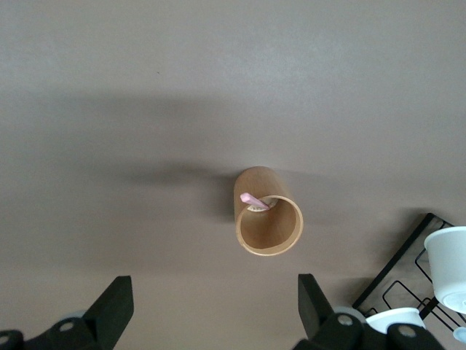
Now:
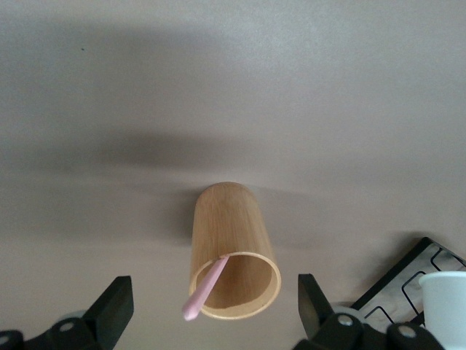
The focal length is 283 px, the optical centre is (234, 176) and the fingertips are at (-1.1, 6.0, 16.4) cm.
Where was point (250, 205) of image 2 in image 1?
[277, 178]
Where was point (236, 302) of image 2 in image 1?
[270, 245]
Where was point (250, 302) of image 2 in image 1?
[280, 244]
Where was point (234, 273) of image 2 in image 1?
[268, 224]
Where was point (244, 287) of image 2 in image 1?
[275, 234]
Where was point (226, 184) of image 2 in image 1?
[257, 167]
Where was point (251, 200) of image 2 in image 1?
[278, 177]
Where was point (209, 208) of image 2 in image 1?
[246, 180]
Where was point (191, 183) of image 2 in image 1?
[229, 170]
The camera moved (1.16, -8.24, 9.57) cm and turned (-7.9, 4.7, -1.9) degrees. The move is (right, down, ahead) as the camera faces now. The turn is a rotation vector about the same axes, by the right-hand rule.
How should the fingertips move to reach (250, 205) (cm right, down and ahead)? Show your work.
Same point in image 1: (277, 178)
Lens distortion: small
With the camera's turn undone = (277, 178) rotated by (7.9, -4.7, 1.9) degrees = (254, 140)
Disparity in y = 140 - 205 = -65 px
Pixels from centre = 140 - 176 = -36 px
Depth = (focal length * move down - pixels from centre * move ahead) / disparity = (283 * (-8.24) - (-36) * 9.57) / (-65) = (-2331.92 - (-344.52)) / (-65) = -1987.4 / (-65) = 30.6 cm
Right of the camera = (x - centre x) * depth / focal length = (250 - 234) * 30.6 / 283 = 1.7 cm
Down from the camera = (y - centre y) * depth / focal length = (205 - 176) * 30.6 / 283 = 3.1 cm
Offset = (right, down, depth) - fingertips = (1.7, 3.1, 30.6) - (-1.1, 6.0, 16.4) = (2.8, -2.9, 14.2) cm
Between the fingers? no
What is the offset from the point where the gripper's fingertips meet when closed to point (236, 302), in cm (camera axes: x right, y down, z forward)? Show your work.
Same point in image 1: (270, 245)
Lens distortion: small
With the camera's turn undone = (270, 245) rotated by (7.9, -4.7, 1.9) degrees = (244, 205)
Disparity in y = 205 - 302 = -97 px
Pixels from centre = 205 - 176 = 29 px
Depth = (focal length * move down - pixels from centre * move ahead) / disparity = (283 * (-8.24) - 29 * 9.57) / (-97) = (-2331.92 - 277.53) / (-97) = -2609.45 / (-97) = 26.9 cm
Right of the camera = (x - centre x) * depth / focal length = (236 - 234) * 26.9 / 283 = 0.2 cm
Down from the camera = (y - centre y) * depth / focal length = (302 - 176) * 26.9 / 283 = 12.0 cm
Offset = (right, down, depth) - fingertips = (0.2, 12.0, 26.9) - (-1.1, 6.0, 16.4) = (1.3, 6.0, 10.5) cm
Between the fingers? no
